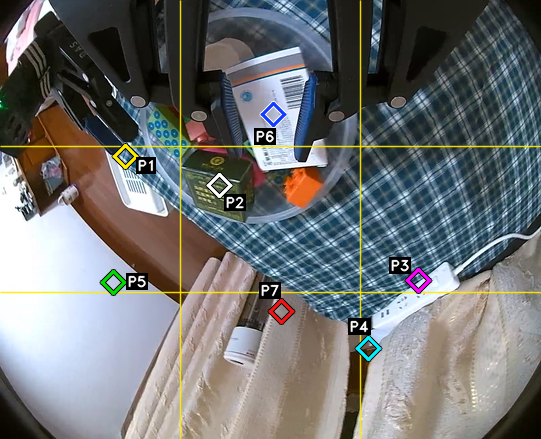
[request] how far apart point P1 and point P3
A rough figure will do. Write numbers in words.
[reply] fifty-three centimetres
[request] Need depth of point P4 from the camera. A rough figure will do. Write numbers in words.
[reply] thirty-seven centimetres
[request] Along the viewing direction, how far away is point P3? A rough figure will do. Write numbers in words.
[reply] twenty-eight centimetres
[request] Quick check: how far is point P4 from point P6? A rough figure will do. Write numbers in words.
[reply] fifty-one centimetres
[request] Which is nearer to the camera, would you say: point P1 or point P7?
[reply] point P1
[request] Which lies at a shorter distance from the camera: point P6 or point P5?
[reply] point P6
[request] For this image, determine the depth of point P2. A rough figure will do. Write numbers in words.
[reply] nineteen centimetres
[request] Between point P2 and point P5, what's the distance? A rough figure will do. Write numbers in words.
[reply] two hundred forty-eight centimetres
